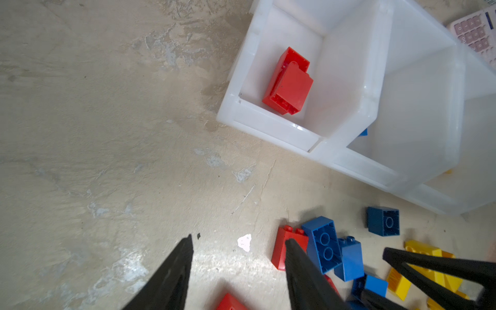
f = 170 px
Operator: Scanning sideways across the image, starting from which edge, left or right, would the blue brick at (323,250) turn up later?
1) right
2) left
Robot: 2
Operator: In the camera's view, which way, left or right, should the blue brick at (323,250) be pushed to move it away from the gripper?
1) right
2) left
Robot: 1
